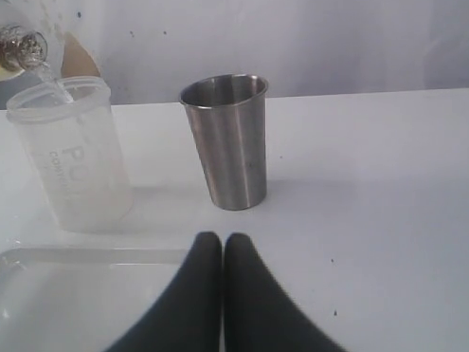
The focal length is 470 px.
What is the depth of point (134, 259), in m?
0.44
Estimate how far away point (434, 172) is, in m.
0.50
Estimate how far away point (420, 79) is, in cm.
80.1
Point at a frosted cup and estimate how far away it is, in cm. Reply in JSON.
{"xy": [68, 138], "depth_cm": 45.5}
